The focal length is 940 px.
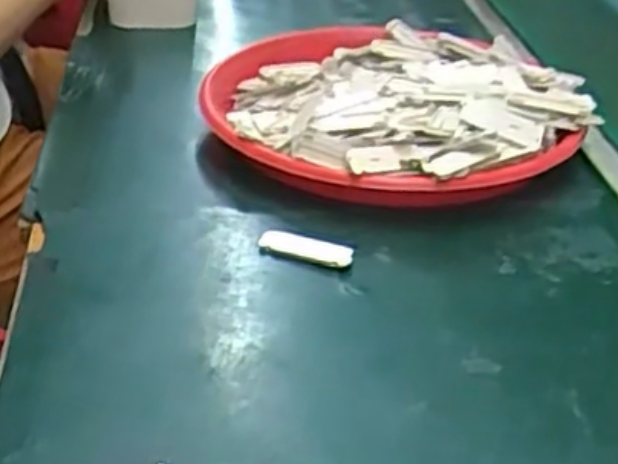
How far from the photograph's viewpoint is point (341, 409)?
469mm

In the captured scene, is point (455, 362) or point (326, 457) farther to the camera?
point (455, 362)

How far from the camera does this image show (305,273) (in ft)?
1.881

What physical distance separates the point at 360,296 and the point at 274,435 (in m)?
0.128

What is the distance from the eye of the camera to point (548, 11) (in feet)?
3.456

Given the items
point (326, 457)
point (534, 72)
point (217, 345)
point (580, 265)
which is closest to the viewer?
point (326, 457)

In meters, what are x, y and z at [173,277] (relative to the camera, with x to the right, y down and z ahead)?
(-0.081, 0.027, 0.564)

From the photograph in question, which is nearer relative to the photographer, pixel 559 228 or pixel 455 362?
pixel 455 362

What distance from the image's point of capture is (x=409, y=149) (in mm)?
625

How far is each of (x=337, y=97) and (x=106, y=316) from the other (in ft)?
0.901

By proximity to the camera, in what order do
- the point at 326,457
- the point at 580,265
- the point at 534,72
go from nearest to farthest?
the point at 326,457 < the point at 580,265 < the point at 534,72

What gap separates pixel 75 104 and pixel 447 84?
30.7 cm

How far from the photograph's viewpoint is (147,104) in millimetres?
820

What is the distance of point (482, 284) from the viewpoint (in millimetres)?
573

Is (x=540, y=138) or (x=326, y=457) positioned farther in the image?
(x=540, y=138)

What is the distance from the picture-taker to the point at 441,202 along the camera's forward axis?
2.042 ft

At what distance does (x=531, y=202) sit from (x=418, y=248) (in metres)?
0.100

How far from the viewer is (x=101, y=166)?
0.693 metres

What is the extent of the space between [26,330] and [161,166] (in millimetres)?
214

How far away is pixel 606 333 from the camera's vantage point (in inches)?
20.96

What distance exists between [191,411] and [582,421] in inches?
7.79

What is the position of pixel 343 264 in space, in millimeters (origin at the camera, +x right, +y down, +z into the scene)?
(21, 20, 579)

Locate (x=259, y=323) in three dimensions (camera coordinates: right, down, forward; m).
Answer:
(-0.028, 0.051, 0.529)
